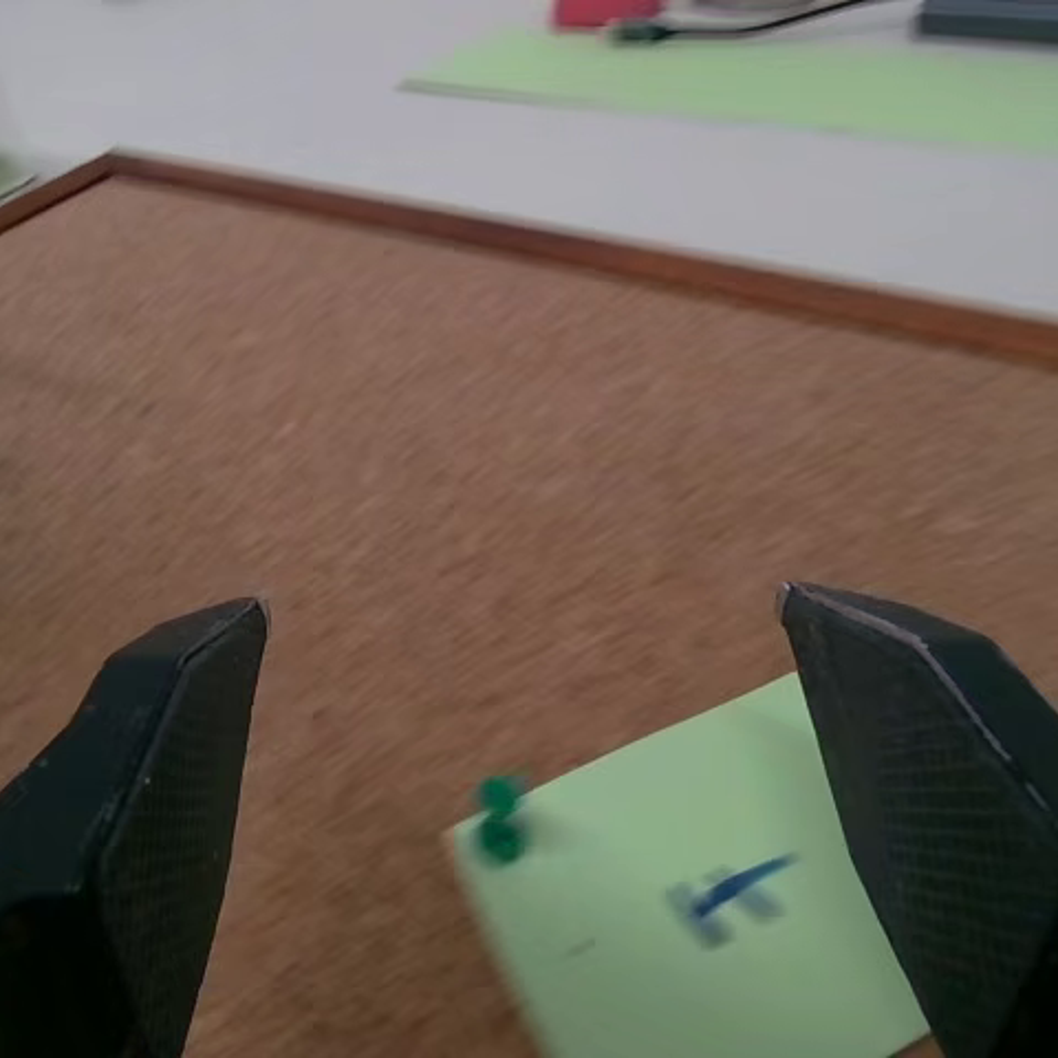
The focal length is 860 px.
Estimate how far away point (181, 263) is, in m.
0.273
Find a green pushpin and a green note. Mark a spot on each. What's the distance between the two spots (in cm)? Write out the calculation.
Green pushpin: at (501, 832), depth ≈ 12.4 cm
Green note: at (1034, 104), depth ≈ 31.9 cm
Difference in the image plane ≈ 29.5 cm
Depth difference = 31.9 − 12.4 = 19.5 cm
Total distance = √(difference in the image plane² + depth difference²) = √(29.5² + 19.5²) = 35.4 cm
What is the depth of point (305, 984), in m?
0.113
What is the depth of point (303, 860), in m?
0.126
